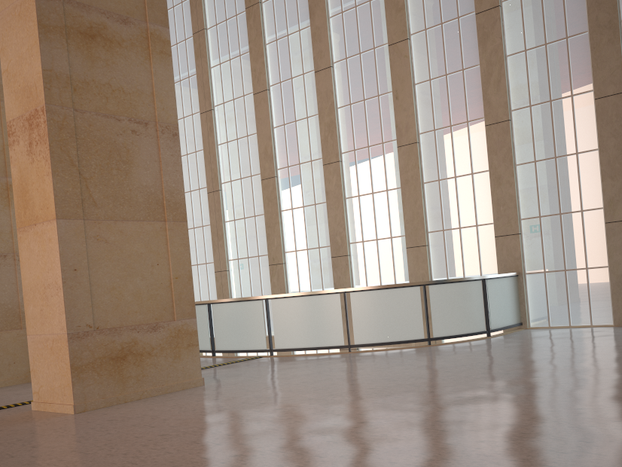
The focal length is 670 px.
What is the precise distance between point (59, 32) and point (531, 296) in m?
14.9

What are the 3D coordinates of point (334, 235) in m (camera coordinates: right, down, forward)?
(0.89, 0.08, 25.16)

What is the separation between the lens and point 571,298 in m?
19.7

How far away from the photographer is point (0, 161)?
59.7ft

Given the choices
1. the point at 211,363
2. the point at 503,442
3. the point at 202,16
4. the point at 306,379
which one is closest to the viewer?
the point at 503,442

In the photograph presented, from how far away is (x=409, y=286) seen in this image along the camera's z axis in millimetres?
18059

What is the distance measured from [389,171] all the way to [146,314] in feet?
41.8

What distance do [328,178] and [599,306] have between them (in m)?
10.7

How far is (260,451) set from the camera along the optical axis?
7.70 meters

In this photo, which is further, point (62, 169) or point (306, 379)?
point (306, 379)

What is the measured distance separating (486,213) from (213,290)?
13312 mm

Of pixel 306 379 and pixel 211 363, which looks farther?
pixel 211 363

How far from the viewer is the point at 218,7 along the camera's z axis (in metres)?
29.4

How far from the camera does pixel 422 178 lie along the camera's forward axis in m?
22.9

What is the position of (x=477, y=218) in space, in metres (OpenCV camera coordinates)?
(5.35, -0.46, 21.62)

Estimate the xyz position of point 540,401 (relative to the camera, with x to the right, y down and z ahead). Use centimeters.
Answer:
(323, 235, 920)

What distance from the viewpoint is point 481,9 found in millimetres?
21528

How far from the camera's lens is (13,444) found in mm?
9482

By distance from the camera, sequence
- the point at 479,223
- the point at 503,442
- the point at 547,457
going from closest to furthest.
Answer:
the point at 547,457, the point at 503,442, the point at 479,223

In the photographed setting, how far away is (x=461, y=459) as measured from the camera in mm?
6622

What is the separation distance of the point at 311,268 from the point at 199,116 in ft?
30.2

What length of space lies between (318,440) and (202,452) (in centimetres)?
143

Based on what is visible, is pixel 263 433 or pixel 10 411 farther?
pixel 10 411
